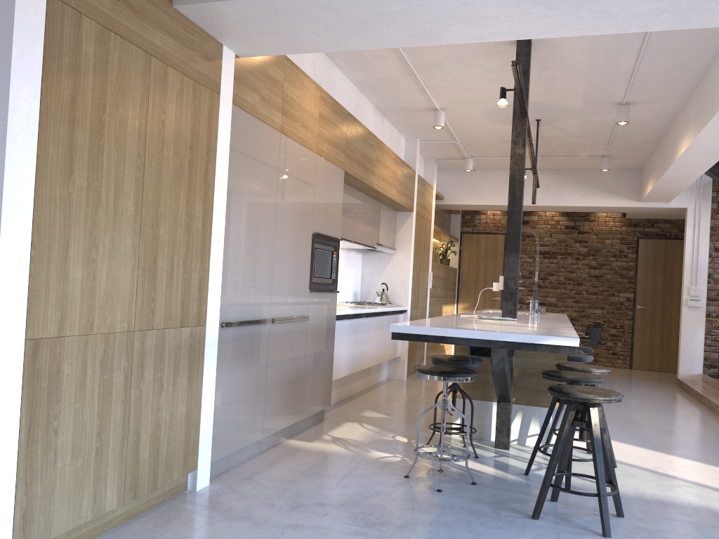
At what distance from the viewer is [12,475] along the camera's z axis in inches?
80.3

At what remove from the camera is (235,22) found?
2.86 meters

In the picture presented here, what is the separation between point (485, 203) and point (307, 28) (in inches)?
255

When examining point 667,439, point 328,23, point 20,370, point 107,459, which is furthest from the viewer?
point 667,439

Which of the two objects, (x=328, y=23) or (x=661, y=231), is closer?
(x=328, y=23)

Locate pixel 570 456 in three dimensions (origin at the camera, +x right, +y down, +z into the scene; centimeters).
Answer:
(118, 99, 349)

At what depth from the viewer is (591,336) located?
6.73 meters

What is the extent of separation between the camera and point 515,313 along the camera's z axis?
432 centimetres

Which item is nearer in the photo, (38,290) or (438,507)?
(38,290)

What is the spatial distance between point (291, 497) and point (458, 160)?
616 centimetres

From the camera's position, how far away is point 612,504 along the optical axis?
329cm

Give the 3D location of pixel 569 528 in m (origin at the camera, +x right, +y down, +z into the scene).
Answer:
(0.98, 1.16, 2.91)

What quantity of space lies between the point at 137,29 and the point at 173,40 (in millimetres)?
247

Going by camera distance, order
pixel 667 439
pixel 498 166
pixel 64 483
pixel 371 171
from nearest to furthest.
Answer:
pixel 64 483 < pixel 667 439 < pixel 371 171 < pixel 498 166

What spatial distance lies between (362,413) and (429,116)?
3.12 metres

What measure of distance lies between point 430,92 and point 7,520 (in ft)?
15.5

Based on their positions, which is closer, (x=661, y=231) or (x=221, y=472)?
(x=221, y=472)

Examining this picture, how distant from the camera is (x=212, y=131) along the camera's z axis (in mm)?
3088

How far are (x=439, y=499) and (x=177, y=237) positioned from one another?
6.08ft

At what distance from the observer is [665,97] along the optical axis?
5.42 metres

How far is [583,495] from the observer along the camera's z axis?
114 inches

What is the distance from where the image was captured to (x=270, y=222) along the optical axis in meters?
3.76

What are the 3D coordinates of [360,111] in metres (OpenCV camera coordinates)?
(0.01, -1.55, 5.76)
